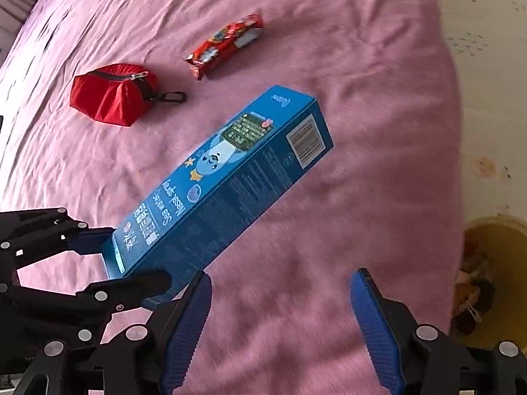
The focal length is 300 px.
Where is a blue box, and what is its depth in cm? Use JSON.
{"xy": [245, 167], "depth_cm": 17.1}
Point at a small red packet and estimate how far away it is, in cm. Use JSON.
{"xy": [234, 36], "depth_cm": 28.3}
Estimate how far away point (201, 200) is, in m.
0.165
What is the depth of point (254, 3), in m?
0.312
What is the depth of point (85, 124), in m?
0.392
